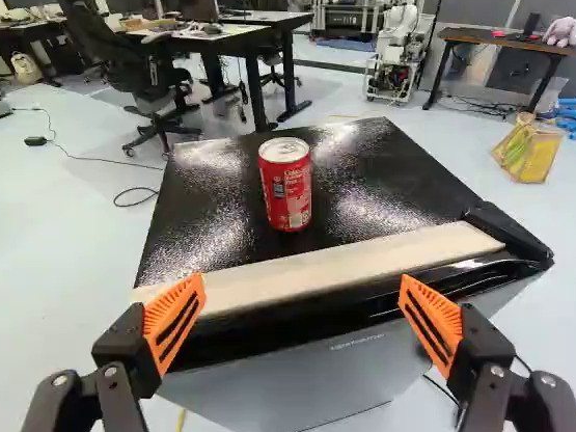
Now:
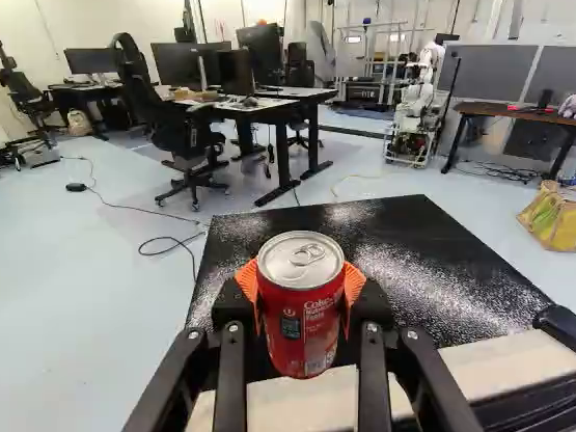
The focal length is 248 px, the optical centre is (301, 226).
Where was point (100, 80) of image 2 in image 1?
[41, 15]
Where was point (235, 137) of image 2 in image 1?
[203, 76]
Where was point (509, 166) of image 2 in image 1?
[490, 101]
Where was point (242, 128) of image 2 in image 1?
[209, 63]
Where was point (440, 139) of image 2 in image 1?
[424, 72]
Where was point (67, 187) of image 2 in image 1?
[26, 141]
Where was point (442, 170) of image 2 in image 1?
[424, 107]
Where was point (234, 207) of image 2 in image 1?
hidden
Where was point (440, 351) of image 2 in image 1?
[373, 240]
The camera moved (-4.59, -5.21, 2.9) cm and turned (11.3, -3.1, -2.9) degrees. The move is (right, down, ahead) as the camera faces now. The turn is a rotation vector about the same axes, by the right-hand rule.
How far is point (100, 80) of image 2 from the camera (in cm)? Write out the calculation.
In image 1: (41, 15)
Lens distortion: too large to triangulate
Depth ≈ 397.7 cm
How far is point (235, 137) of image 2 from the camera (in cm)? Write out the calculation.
In image 1: (203, 76)
Lens distortion: small
Without the rotation = (203, 76) rotated by (-11.3, 3.1, 2.9) degrees = (232, 135)
Parallax in x = 232 - 235 = -3 px, too small to triangulate
Depth ≈ 396.2 cm
